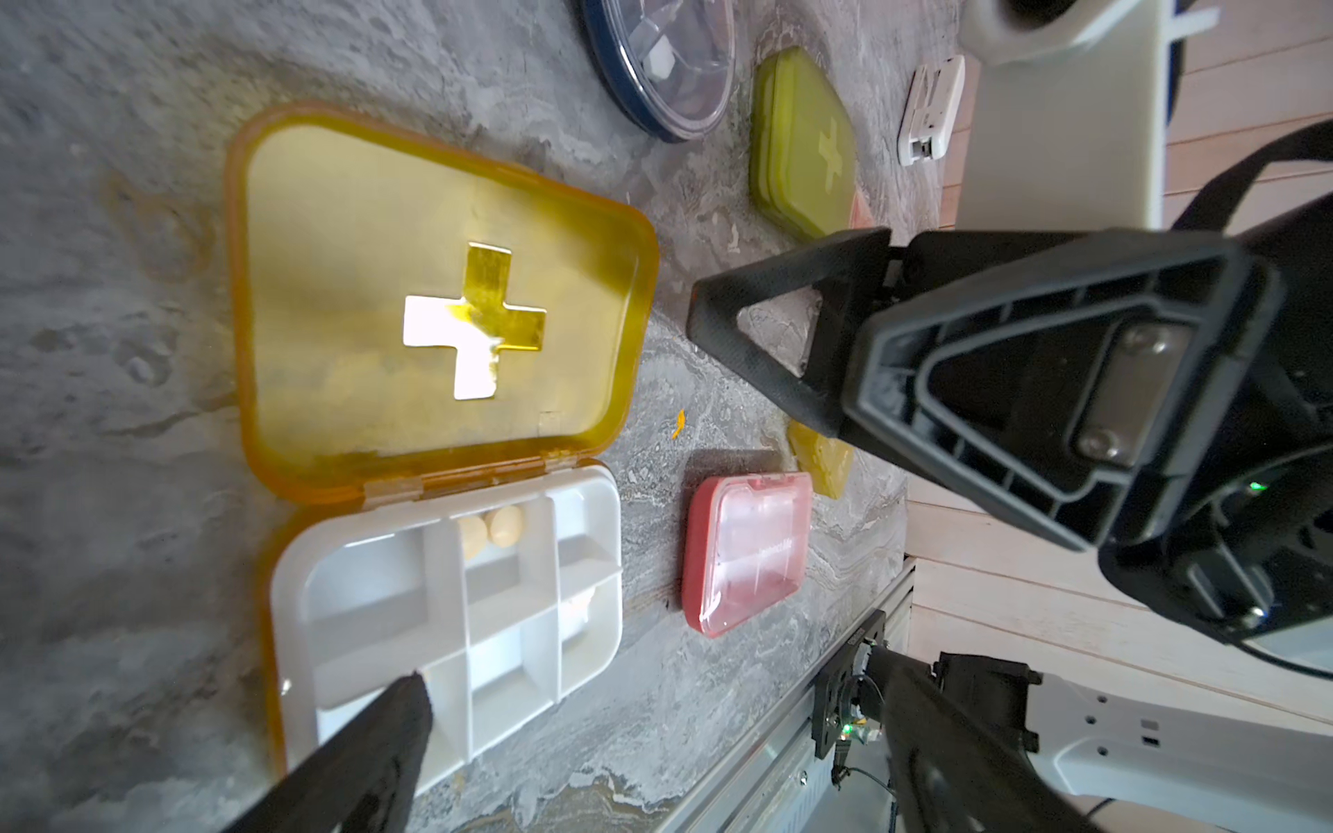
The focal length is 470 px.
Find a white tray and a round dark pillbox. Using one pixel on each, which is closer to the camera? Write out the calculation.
White tray: at (448, 599), depth ≈ 11.7 cm
Round dark pillbox: at (664, 58), depth ≈ 15.4 cm
Compare the depths: 11.7 < 15.4
Closer: white tray
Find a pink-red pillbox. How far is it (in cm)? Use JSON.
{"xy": [747, 548], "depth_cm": 21.6}
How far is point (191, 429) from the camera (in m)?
0.087
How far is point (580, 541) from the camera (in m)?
0.159
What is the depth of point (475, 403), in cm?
13.0
